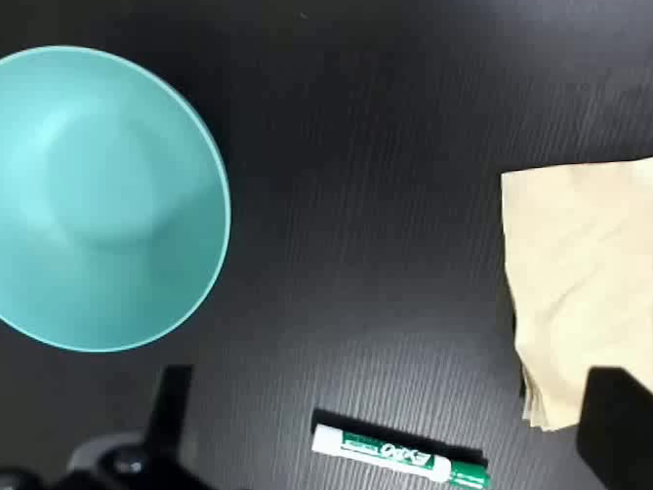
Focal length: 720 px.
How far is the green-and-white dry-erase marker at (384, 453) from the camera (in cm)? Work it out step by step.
Physical size ≈ 12.3 cm
Opposite edges: (313, 436), (489, 480)
Size in pixels = √((489 − 313)² + (480 − 436)²) = 181 px
Depth = focal length × physical size / size in pixels = 720 × 12.3 / 181 = 48.9 cm
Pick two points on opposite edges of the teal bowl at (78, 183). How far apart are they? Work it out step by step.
Physical size ≈ 17.1 cm
Opposite edges: (80, 48), (80, 350)
Size in pixels = 350 − 48 = 302 px
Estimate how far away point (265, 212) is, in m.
0.450
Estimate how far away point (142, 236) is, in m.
0.471
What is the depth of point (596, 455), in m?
0.152
